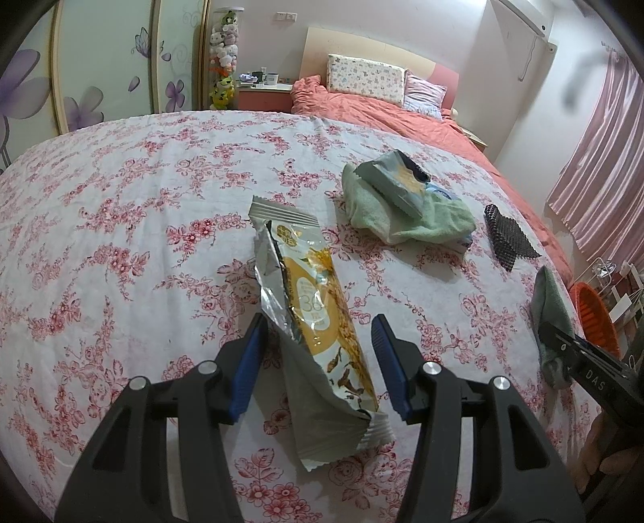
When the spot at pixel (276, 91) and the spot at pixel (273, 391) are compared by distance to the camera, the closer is the spot at pixel (273, 391).
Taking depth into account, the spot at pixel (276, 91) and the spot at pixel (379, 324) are 192.9 cm apart.
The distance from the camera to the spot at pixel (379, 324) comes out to 11.0 cm.
